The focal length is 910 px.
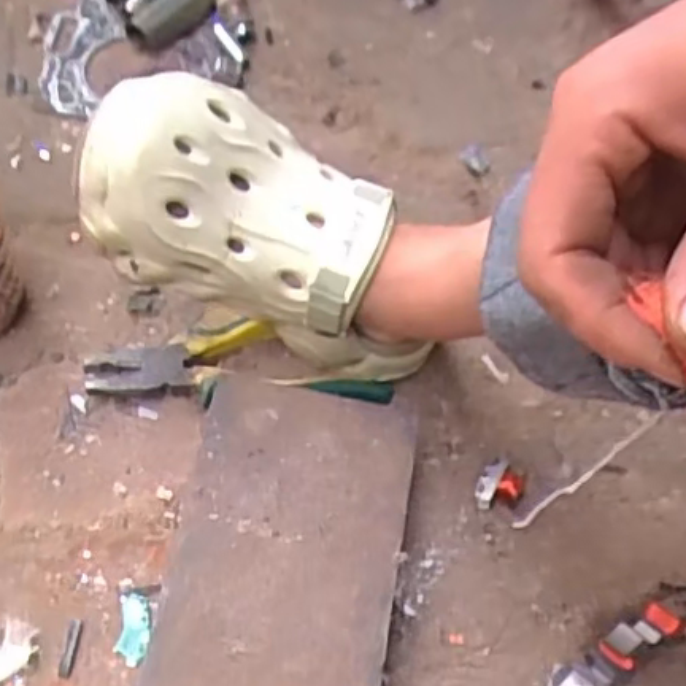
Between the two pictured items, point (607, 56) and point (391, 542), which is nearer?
point (607, 56)

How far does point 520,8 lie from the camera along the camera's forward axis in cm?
75.3

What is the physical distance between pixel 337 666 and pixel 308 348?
7.45 inches

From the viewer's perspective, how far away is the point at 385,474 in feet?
1.619

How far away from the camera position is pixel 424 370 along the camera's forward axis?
0.587m

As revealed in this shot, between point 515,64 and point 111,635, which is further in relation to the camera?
point 515,64

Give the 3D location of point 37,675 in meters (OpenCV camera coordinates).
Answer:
(-0.163, 0.177, 0.459)

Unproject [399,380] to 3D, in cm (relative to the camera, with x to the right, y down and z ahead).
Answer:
(3.4, 2.4, 57.6)

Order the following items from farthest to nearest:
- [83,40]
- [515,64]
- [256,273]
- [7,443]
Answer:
[515,64] > [83,40] > [7,443] > [256,273]

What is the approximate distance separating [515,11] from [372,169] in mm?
189

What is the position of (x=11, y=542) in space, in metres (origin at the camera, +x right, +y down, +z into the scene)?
(-0.190, 0.114, 0.498)

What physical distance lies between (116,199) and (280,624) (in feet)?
0.729

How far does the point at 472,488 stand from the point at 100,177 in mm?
290

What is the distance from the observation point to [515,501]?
552 millimetres

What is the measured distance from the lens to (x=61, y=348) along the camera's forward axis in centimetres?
56.0

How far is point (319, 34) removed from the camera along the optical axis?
2.249ft

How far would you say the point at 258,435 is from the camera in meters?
0.493

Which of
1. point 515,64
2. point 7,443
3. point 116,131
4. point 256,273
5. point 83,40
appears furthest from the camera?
point 515,64

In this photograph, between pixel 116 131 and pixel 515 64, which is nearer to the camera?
pixel 116 131

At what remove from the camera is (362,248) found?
0.459 metres

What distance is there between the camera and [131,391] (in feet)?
1.767

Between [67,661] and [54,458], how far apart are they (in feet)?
0.400

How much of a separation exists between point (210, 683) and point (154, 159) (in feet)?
0.817
